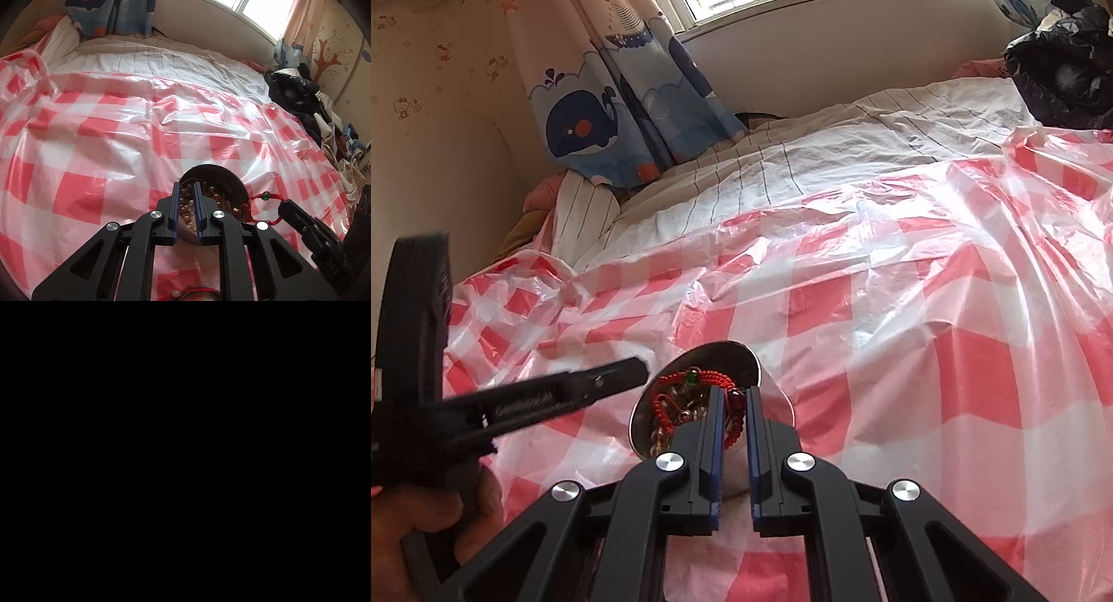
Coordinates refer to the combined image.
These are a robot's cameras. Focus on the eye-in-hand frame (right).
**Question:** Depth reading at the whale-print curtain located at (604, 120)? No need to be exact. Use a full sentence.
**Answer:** From the look of it, the whale-print curtain located at (604, 120) is 822 millimetres from the camera.

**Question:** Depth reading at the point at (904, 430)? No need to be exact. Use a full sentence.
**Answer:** From the look of it, the point at (904, 430) is 146 millimetres from the camera.

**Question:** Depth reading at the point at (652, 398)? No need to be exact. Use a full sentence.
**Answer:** From the look of it, the point at (652, 398) is 222 millimetres from the camera.

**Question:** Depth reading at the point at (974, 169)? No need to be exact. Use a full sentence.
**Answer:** From the look of it, the point at (974, 169) is 317 millimetres from the camera.

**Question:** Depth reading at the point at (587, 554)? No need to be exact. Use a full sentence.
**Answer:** From the look of it, the point at (587, 554) is 52 millimetres from the camera.

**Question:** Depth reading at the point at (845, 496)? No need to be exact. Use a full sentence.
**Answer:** From the look of it, the point at (845, 496) is 62 millimetres from the camera.

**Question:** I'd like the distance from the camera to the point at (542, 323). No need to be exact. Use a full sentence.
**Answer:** The estimated depth of the point at (542, 323) from the camera is 527 millimetres.

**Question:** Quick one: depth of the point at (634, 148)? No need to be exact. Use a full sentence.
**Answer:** In camera coordinates, the point at (634, 148) has a depth of 840 millimetres.

